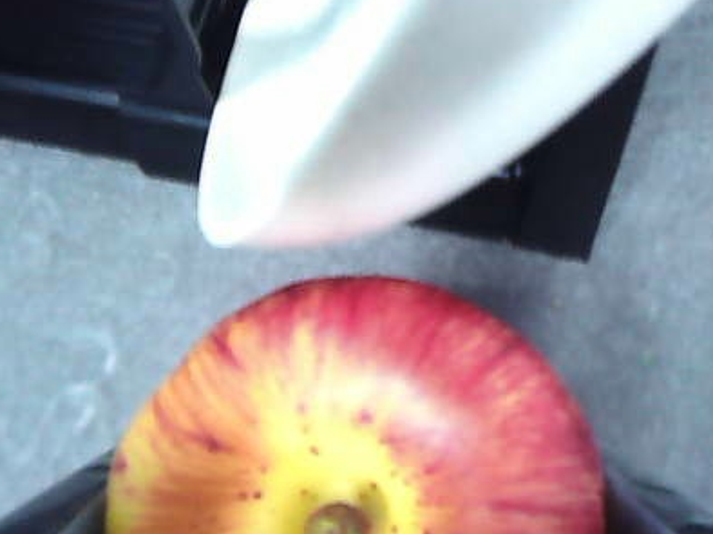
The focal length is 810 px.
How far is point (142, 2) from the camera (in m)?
0.203
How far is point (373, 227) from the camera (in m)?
0.089
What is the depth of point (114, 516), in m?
0.105
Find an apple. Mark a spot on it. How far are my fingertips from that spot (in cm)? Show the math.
Where the fingertips would meet: pixel (361, 462), depth ≈ 13.4 cm
Apple: pixel (357, 487), depth ≈ 10.2 cm
Ahead = object depth - fingertip depth = 10.2 - 13.4 = -3.2 cm
Right of the fingertips ≈ 0.0 cm
Down from the fingertips ≈ -0.3 cm
Straight-line distance = sqrt(ahead^2 + right^2 + down^2) = sqrt((-3.2)^2 + 0.0^2 + (-0.3)^2) = 3.2 cm
